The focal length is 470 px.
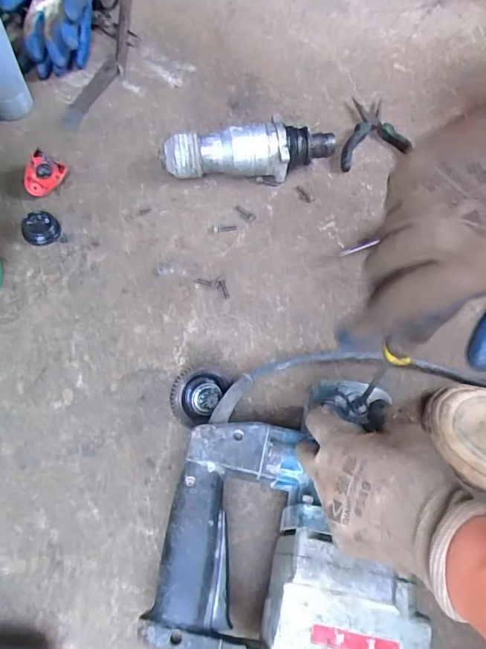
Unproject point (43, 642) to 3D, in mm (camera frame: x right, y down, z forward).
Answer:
(-163, 260, 384)

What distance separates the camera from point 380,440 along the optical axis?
0.328 metres

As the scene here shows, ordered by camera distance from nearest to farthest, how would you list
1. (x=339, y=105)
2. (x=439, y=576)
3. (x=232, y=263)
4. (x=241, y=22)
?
(x=439, y=576), (x=232, y=263), (x=339, y=105), (x=241, y=22)

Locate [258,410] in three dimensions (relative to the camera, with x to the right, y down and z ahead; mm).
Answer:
(16, 89, 486)

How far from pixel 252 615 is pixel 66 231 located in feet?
1.493

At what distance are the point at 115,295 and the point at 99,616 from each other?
31.0 centimetres

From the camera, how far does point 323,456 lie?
0.336 m

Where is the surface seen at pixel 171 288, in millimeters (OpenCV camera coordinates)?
(-83, -42, 543)

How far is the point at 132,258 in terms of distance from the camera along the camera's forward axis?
0.557m

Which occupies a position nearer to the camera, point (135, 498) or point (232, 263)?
point (135, 498)

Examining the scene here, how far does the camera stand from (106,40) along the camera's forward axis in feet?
2.472

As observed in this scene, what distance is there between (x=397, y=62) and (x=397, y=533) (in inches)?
28.35

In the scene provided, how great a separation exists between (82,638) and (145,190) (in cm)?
48.5

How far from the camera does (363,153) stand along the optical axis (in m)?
0.665

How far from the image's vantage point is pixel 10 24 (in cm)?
71.7

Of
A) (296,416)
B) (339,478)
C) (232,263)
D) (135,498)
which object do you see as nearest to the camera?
(339,478)

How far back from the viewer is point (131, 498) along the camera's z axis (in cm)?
44.0

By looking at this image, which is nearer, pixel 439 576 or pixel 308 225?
pixel 439 576

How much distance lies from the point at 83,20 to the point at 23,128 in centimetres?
20.6

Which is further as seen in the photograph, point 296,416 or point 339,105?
point 339,105

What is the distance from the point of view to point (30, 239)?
0.557 m

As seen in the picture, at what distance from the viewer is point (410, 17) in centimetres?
81.0

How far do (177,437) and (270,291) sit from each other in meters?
0.197
